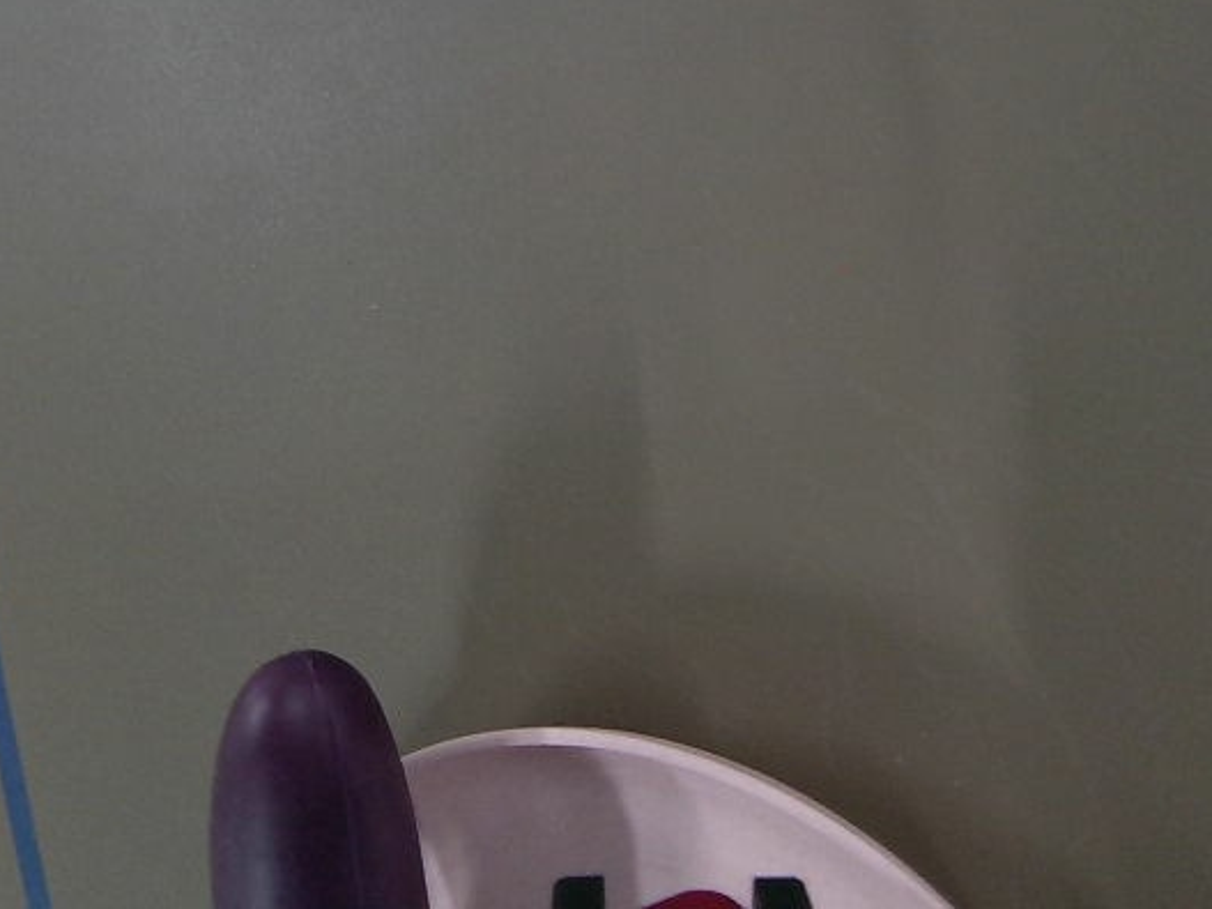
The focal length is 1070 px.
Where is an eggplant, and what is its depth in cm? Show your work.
Position in the image: (311, 795)
Edges: (215, 780), (405, 780)
Size in pixels = 405 - 215 = 190 px
Actual size ~ 3.6 cm
Depth = focal length * actual size / size in pixels = 1070 * 3.6 / 190 = 20.3 cm
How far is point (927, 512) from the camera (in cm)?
21.5
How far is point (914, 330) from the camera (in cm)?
21.3
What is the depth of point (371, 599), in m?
0.27
